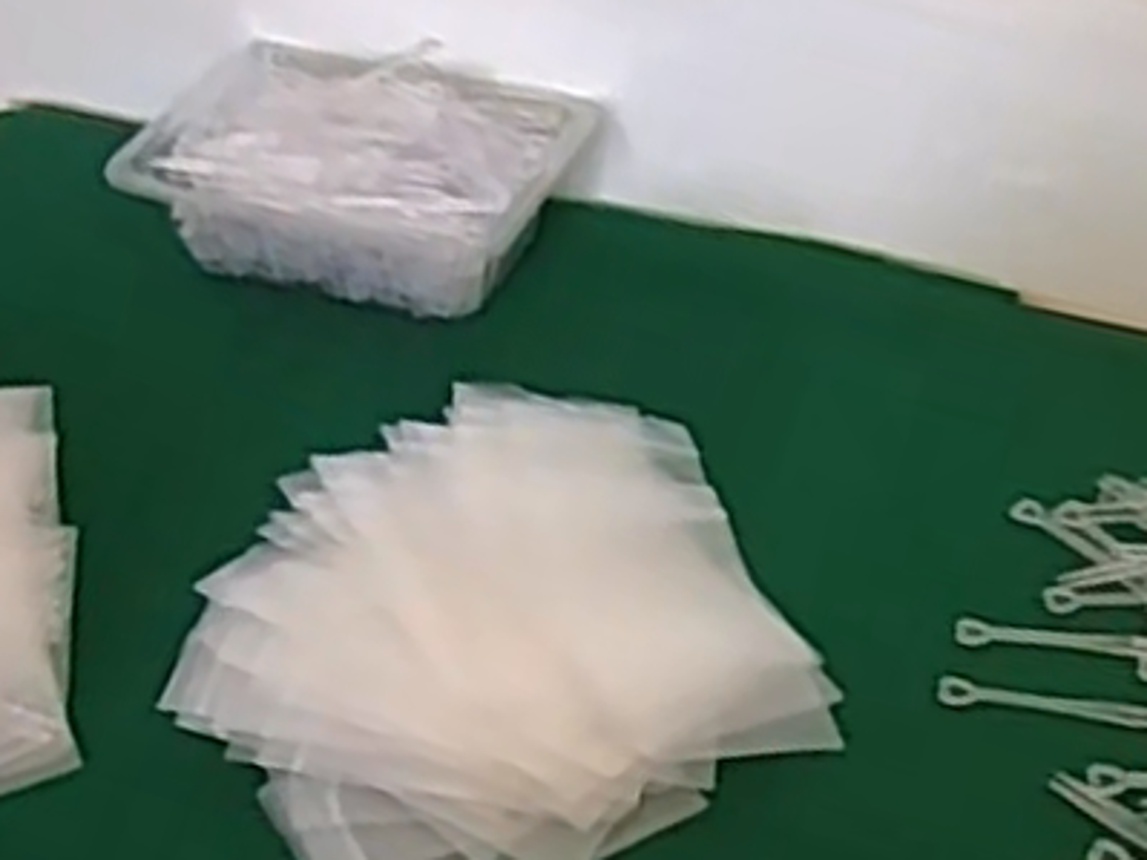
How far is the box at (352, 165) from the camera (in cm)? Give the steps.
Edge pixels: (140, 129), (539, 216)
True span ≈ 17.7 cm
Apparent span = √((539 − 140)² + (216 − 129)²) = 408 px
Focal length ≈ 1870 px
Depth = focal length × true span / apparent span = 1870 × 17.7 / 408 = 81.1 cm
